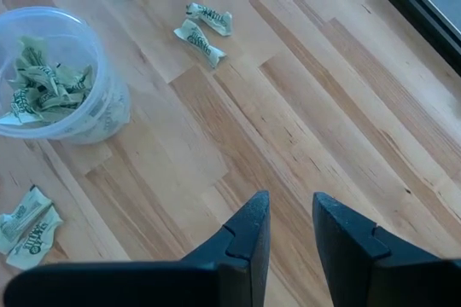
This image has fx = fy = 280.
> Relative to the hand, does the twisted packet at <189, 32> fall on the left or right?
left
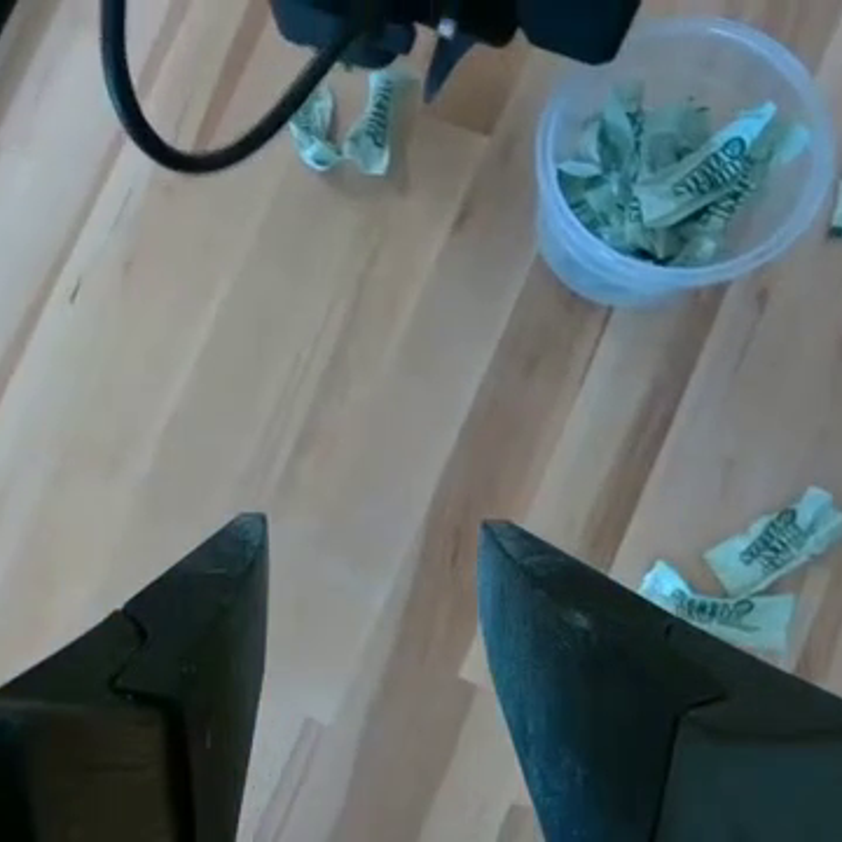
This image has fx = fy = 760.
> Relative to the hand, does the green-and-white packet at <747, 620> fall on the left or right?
right
